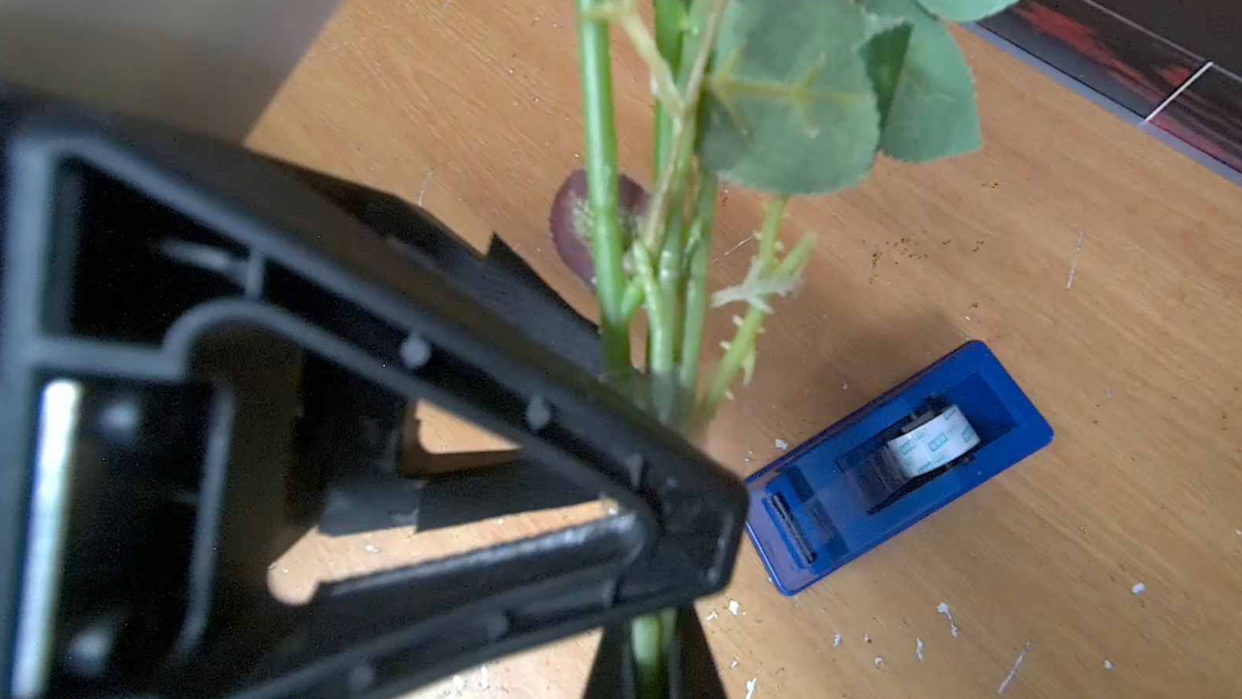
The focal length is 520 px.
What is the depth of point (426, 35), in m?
0.465
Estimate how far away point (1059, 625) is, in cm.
28.7
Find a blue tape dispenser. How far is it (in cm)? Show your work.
Pixel: (957, 424)
Opposite edges: (755, 545), (1019, 387)
Size in the image = √((1019 - 755)² + (545 - 387)²) = 308 px
True size ≈ 15.7 cm
Distance from the camera = focal length × true size / size in the image = 520 × 15.7 / 308 = 26.5 cm
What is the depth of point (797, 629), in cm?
28.7
